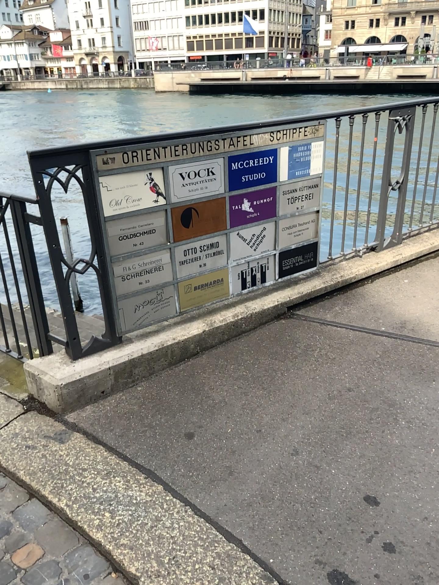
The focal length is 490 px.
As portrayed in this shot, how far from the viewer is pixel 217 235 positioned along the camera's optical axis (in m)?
2.63

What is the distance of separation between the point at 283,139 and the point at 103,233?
1128 mm

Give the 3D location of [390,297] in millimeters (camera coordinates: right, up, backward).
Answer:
(1114, -71, -3156)

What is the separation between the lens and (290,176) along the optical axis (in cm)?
277

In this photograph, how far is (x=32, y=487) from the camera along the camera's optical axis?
198 cm

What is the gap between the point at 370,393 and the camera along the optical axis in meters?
2.30

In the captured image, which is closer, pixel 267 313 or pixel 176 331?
pixel 176 331

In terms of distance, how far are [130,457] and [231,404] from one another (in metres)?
0.53

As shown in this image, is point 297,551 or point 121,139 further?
point 121,139

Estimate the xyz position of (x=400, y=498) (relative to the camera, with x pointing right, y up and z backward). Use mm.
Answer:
(658, -769, -1772)

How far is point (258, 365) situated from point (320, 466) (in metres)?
0.75

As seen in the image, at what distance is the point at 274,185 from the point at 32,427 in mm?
1763

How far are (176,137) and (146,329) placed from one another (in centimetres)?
98

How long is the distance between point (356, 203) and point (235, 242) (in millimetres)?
1023

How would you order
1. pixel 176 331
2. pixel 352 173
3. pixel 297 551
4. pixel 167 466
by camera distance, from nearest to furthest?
pixel 297 551
pixel 167 466
pixel 176 331
pixel 352 173

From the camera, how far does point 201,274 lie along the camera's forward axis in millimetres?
2648

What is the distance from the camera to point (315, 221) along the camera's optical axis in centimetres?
303

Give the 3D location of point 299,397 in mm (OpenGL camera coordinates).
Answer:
(385, -530, -2322)

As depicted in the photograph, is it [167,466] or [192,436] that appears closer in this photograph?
[167,466]

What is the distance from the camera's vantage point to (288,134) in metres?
2.68

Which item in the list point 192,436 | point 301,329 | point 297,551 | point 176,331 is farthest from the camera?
point 301,329

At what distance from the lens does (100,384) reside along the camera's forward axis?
2.43 meters

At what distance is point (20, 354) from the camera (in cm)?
271
